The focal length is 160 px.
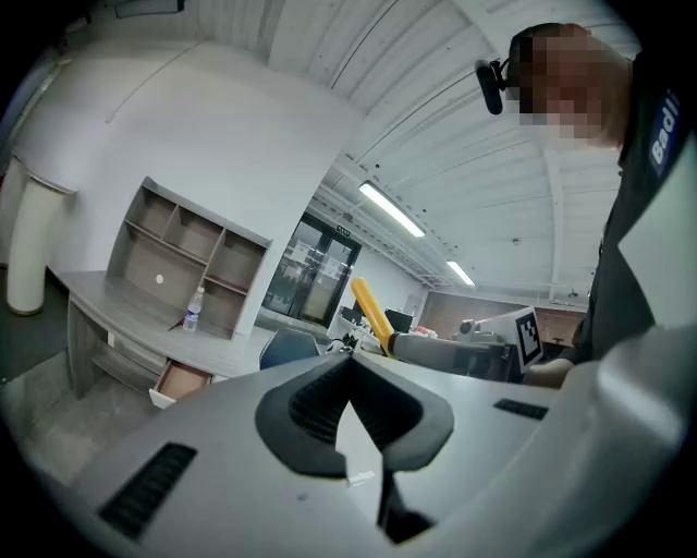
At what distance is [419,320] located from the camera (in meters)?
5.271

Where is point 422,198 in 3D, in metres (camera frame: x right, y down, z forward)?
(1.086, -1.149, 2.161)

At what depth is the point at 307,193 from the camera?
1006 mm

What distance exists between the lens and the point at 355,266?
4.171 m

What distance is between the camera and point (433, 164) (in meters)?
1.514

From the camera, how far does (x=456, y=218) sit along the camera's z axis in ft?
7.164

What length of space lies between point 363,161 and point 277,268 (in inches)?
102.53

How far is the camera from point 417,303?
17.083 ft

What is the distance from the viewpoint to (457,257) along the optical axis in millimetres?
3280

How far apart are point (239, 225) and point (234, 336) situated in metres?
0.613

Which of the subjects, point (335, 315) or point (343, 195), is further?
point (335, 315)

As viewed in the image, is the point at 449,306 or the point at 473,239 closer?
the point at 473,239

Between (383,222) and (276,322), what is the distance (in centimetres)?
301.2

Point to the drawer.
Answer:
(180, 379)

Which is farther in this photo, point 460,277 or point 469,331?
point 460,277

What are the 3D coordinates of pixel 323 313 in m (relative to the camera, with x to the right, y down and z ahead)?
(-0.581, 0.883, 3.924)

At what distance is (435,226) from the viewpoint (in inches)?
103.70

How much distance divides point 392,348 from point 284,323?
369.0cm
